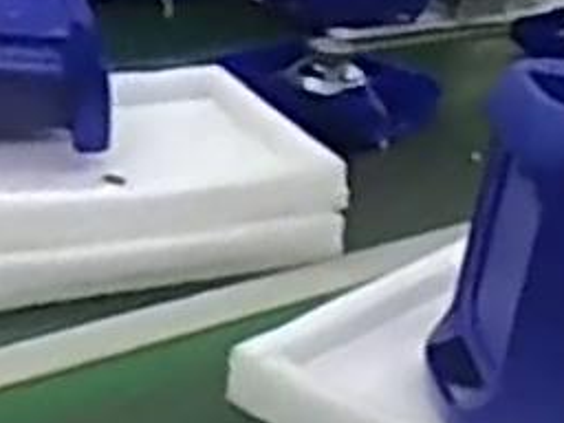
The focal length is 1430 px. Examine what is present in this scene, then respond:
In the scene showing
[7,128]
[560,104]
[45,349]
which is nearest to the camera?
[560,104]

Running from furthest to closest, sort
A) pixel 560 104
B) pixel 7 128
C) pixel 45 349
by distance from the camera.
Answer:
1. pixel 7 128
2. pixel 45 349
3. pixel 560 104

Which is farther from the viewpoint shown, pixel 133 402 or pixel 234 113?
pixel 234 113

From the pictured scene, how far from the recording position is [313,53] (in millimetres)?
1747

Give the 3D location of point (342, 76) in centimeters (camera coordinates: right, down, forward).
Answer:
(7.2, -16.1, 169.4)

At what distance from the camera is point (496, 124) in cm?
93.2

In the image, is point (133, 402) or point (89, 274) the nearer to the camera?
point (133, 402)

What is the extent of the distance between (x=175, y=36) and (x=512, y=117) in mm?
1387

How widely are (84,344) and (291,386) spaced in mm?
250

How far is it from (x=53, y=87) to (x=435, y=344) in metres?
0.49

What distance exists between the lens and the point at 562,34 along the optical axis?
6.686ft

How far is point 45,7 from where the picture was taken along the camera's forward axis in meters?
1.35

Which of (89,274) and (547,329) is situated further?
(89,274)

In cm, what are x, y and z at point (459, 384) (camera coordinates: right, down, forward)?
(11.9, 11.6, 96.1)

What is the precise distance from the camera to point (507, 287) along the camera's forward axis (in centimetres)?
93.2

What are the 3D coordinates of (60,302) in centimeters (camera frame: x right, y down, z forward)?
(-18.0, 7.4, 119.1)

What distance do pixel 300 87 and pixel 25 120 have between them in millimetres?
457

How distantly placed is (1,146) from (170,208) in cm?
22.7

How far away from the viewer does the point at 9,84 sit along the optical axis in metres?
1.32

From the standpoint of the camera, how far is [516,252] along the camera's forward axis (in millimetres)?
929

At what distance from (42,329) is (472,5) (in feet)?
4.29

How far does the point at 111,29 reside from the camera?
7.406 ft

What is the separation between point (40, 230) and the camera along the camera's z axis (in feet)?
3.86
